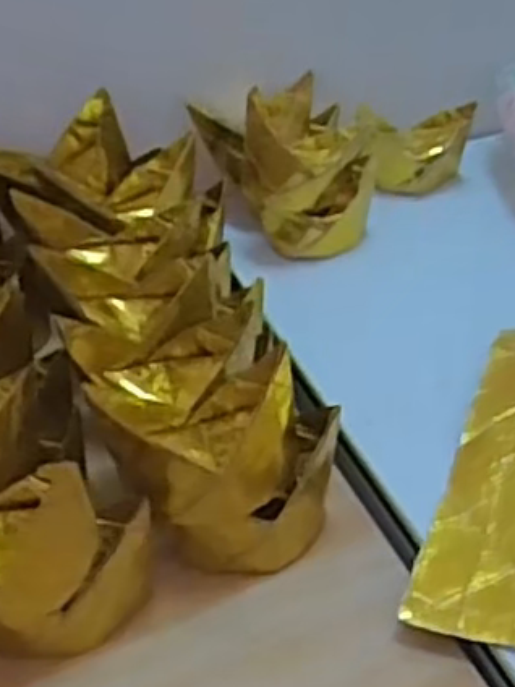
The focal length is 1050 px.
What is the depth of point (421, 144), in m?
0.452
